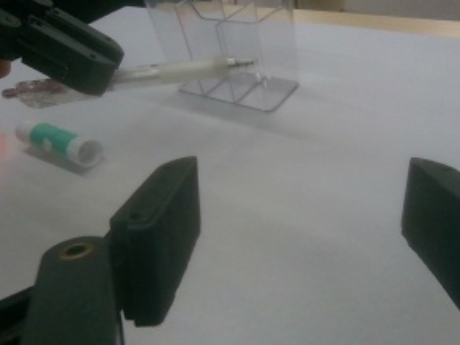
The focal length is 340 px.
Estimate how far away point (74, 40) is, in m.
0.179
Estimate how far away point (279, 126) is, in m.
0.306
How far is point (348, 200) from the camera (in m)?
0.233
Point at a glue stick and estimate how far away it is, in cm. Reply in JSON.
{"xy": [51, 139], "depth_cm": 29.8}
